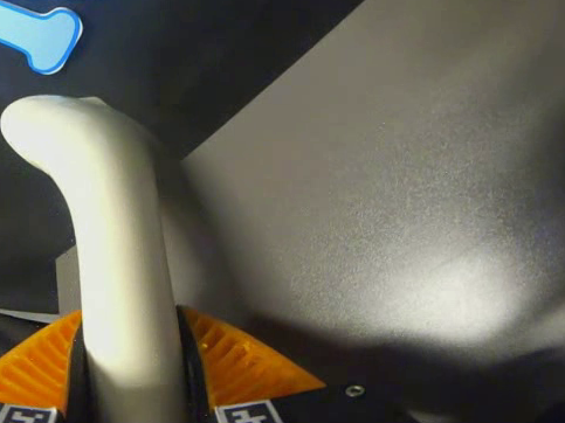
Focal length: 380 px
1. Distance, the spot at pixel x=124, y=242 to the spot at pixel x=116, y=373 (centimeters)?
The distance is about 4.9 centimeters.
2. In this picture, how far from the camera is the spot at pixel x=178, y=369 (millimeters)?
Maybe 109 millimeters.
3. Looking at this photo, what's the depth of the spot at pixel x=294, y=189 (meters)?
0.175 meters from the camera.
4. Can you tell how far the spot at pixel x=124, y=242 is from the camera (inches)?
Roughly 4.6 inches from the viewpoint.
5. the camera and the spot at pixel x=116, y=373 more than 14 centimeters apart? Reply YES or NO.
NO
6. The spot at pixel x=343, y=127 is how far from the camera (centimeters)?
I'd estimate 16.3 centimeters.
